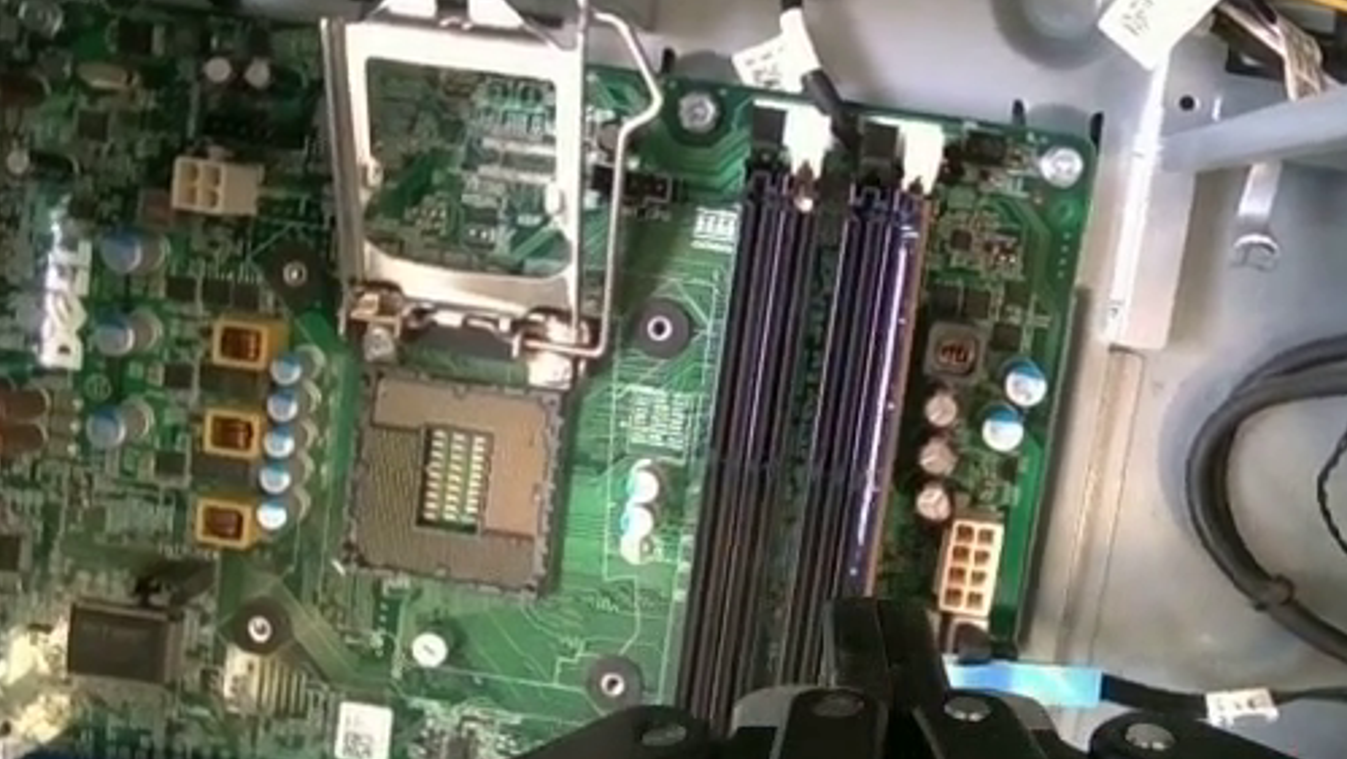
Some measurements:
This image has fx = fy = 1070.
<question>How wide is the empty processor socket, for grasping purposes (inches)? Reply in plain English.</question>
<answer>Something like 1.6 inches.</answer>
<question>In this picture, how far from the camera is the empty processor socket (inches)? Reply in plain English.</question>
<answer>Its depth is about 8.5 inches.</answer>
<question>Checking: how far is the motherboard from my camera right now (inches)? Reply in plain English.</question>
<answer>8.5 inches from the camera.</answer>
